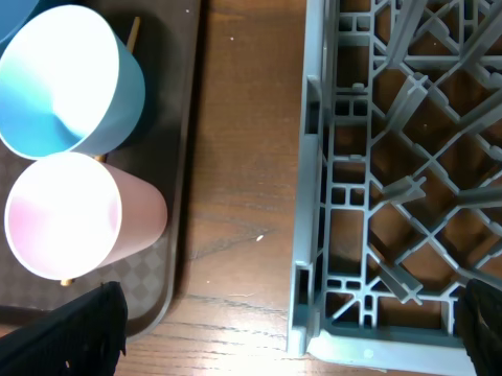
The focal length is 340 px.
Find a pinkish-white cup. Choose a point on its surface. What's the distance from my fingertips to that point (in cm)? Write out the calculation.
Where the fingertips would meet: pixel (285, 310), depth ≈ 9.5 cm
Pinkish-white cup: pixel (86, 212), depth ≈ 25.3 cm
Ahead = object depth − fingertip depth = 25.3 − 9.5 = 15.8 cm
Right of the fingertips ≈ -15.0 cm
Down from the fingertips ≈ -1.5 cm
Straight-line distance = √(ahead² + right² + down²) = √(15.8² + (-15.0)² + (-1.5)²) = 21.8 cm
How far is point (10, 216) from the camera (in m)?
0.20
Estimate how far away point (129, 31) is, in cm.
30.2
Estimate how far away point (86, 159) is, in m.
0.20
